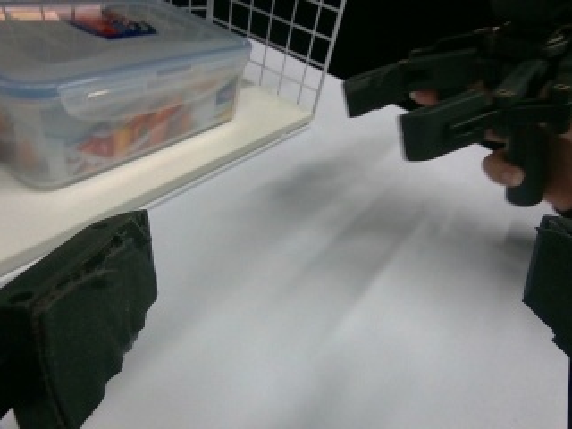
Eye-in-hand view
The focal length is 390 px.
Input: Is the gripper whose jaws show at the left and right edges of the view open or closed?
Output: It is open.
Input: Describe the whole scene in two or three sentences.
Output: A clear plastic container with a blue-edged lid sits on a raised white shelf or board at the upper left, next to a white wire grid. Below is a white surface with soft shadows across it. Dark gripper jaws frame the lower left and right edges, and another dark gripper-like device appears at the upper right with a person's fingers visible around it.
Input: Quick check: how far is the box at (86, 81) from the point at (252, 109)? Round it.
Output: It comes to 0.19 m.
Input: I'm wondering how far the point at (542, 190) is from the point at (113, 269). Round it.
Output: roughly 0.29 m
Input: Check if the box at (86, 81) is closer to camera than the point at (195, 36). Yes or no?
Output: Yes
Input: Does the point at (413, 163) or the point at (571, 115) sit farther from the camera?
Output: The point at (413, 163) is further.
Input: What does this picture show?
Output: It shows a close-up view from a gripper over a white surface, with a clear lidded container on one side and a hand with a dark device on the other.
